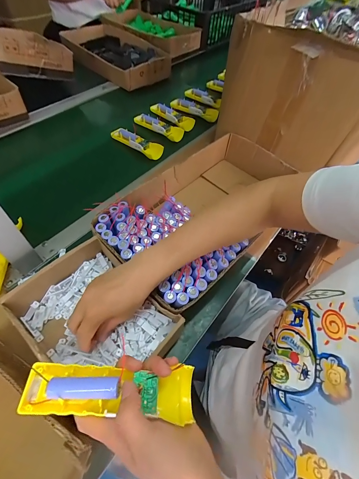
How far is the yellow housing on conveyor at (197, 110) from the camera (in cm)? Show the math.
Edge pixels: (171, 101), (217, 117)
Actual size: about 15.2 cm
Size in pixels = sqrt((217 - 171)^2 + (117 - 101)^2) = 49 px
Focal length: about 240 px
Depth = focal length * actual size / size in pixels = 240 * 15.2 / 49 = 74.4 cm
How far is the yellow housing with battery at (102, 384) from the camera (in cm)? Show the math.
Edge pixels: (22, 393), (191, 395)
Actual size: about 16.6 cm
Size in pixels = sqrt((191 - 22)^2 + (395 - 393)^2) = 169 px
Depth = focal length * actual size / size in pixels = 240 * 16.6 / 169 = 23.6 cm
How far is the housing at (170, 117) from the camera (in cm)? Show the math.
Edge pixels: (151, 106), (193, 127)
Actual size: about 14.2 cm
Size in pixels = sqrt((193 - 151)^2 + (127 - 106)^2) = 47 px
Depth = focal length * actual size / size in pixels = 240 * 14.2 / 47 = 72.5 cm
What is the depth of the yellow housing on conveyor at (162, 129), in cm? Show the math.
Edge pixels: (134, 117), (182, 137)
Actual size: about 14.8 cm
Size in pixels = sqrt((182 - 134)^2 + (137 - 117)^2) = 52 px
Depth = focal length * actual size / size in pixels = 240 * 14.8 / 52 = 68.3 cm
